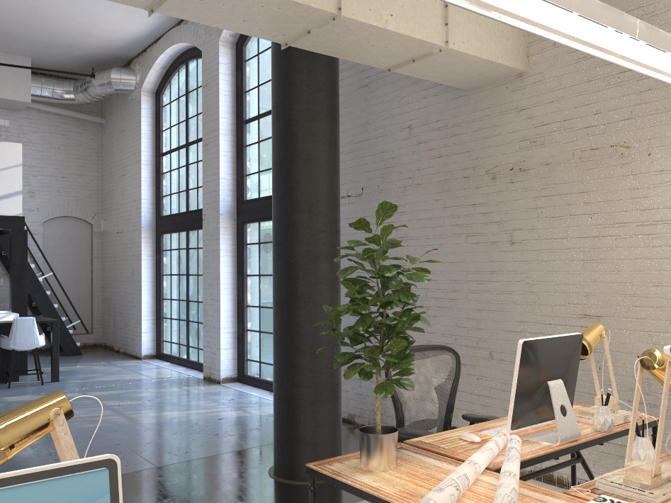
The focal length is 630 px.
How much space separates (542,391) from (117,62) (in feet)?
36.0

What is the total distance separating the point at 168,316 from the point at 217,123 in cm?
380

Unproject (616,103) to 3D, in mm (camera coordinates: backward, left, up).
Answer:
(-4095, -1836, 964)

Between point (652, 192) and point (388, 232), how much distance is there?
2.28 metres

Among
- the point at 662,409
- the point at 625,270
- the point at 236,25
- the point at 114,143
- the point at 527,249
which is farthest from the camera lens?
the point at 114,143

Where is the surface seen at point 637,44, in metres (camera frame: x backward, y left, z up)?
(-2.58, -1.24, 0.85)

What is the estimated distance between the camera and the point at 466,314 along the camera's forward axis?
16.7 ft

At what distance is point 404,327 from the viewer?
251cm

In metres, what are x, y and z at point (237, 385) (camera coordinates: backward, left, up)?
(-8.50, 1.32, -1.82)

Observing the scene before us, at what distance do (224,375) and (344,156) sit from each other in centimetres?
382

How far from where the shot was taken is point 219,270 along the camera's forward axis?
8.64 meters

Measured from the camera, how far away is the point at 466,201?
511 cm

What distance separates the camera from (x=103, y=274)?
12760mm

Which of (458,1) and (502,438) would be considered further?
(502,438)

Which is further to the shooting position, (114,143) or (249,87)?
(114,143)

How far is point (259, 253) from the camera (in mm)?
8392

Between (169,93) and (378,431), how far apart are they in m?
9.57

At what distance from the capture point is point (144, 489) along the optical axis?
14.6 feet

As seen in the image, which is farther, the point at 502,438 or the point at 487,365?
the point at 487,365

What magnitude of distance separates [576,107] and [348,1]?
1.78 meters

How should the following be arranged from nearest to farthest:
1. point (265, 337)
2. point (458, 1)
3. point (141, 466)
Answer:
point (458, 1)
point (141, 466)
point (265, 337)

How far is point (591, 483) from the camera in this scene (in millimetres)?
2313

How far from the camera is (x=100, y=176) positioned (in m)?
12.9
